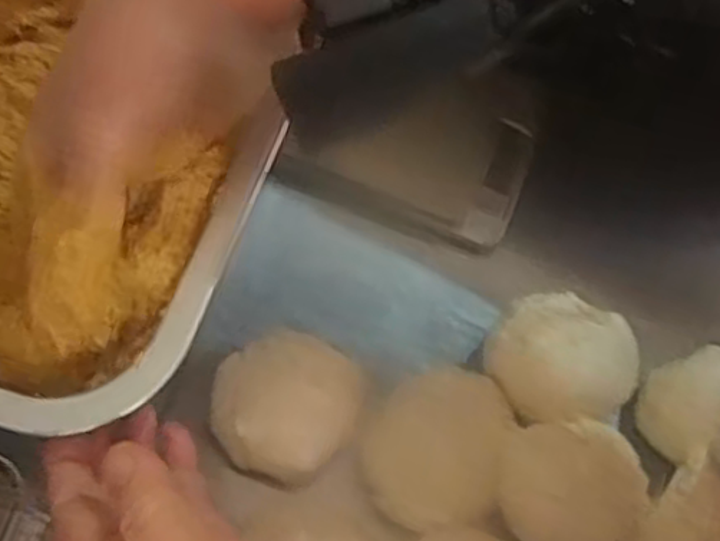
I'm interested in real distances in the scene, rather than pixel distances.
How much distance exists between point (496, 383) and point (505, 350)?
16mm

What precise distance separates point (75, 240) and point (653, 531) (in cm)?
27.9

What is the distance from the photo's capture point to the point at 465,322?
47.9 centimetres

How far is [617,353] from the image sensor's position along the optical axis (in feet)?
1.45

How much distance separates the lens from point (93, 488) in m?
0.29

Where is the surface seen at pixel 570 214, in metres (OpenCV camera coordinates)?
(0.132, -0.037, 0.617)

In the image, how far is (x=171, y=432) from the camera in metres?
0.34

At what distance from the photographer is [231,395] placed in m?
0.41

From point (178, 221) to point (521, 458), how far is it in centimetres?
19.0

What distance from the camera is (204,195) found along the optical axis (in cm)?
32.8

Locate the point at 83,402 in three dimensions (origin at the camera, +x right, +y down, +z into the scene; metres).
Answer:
(-0.093, 0.044, 0.293)

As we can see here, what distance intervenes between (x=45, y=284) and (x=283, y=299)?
0.19m

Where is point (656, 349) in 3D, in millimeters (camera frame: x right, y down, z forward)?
(187, 51, 631)

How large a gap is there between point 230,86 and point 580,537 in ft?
0.81

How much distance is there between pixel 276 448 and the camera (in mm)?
410

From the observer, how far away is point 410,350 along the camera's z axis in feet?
1.54

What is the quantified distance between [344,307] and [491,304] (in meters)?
0.07

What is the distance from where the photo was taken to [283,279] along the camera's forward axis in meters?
0.47
